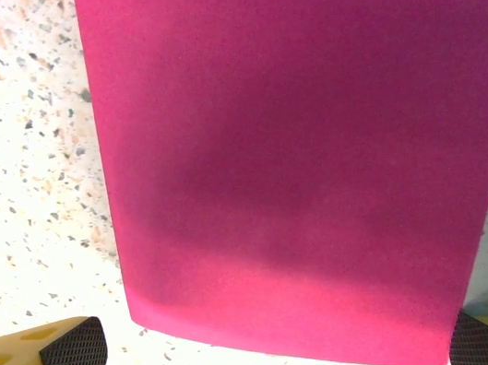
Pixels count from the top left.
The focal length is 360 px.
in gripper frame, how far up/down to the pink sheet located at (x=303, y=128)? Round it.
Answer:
up by 2in
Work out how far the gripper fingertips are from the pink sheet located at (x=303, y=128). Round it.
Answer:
2in
